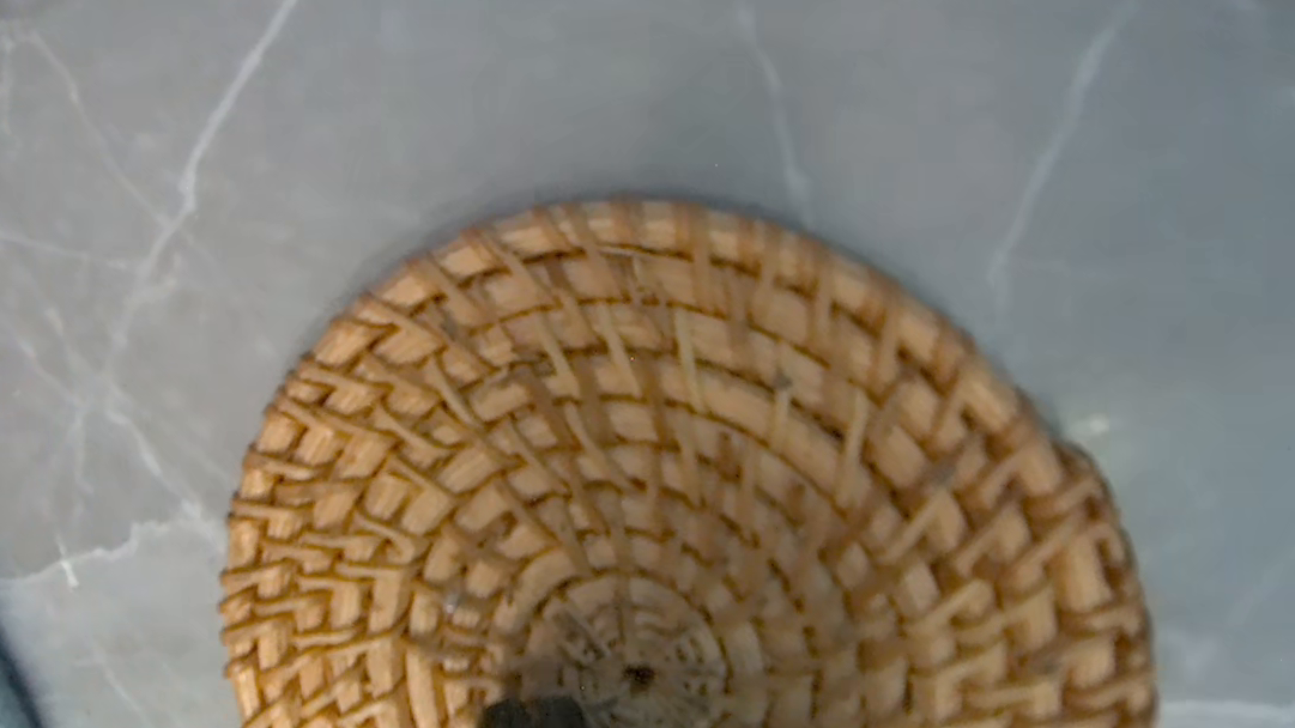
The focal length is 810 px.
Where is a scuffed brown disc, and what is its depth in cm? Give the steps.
Location: (640, 468)
Edges: (230, 542), (1152, 681)
Apparent span = sqrt((1152 - 230)**2 + (681 - 542)**2) = 932 px
True span ~ 10.7 cm
Distance from the camera = focal length * true span / apparent span = 810 * 10.7 / 932 = 9.3 cm
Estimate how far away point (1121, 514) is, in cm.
8.5
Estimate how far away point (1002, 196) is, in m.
0.083
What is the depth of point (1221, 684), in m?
0.085
